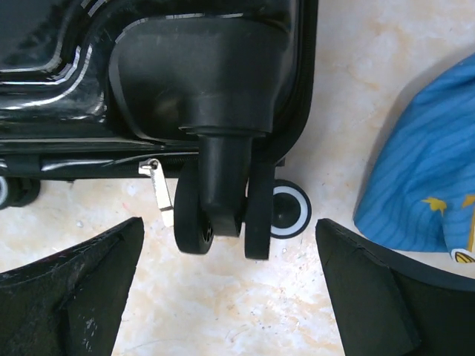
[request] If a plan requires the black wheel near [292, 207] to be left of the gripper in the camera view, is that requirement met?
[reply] no
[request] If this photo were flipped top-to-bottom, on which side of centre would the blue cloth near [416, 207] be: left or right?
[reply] right
